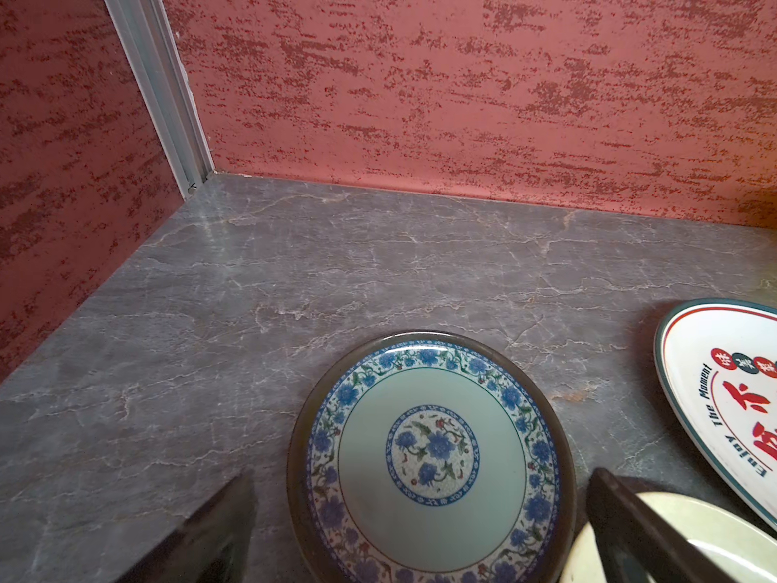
<question>At what distance from the camera does the cream round plate seen at x=769, y=570 appear?
[a] 25.8 centimetres
[b] 16.3 centimetres</question>
<answer>[b]</answer>
<question>Sideways and up-down adjustment to point the claw at the cream round plate seen at x=769, y=570?
[a] 17.0 centimetres to the left, 9.6 centimetres down
[b] 17.0 centimetres to the right, 9.6 centimetres down
[c] 17.0 centimetres to the left, 9.6 centimetres up
[d] 17.0 centimetres to the right, 9.6 centimetres up</question>
<answer>[b]</answer>
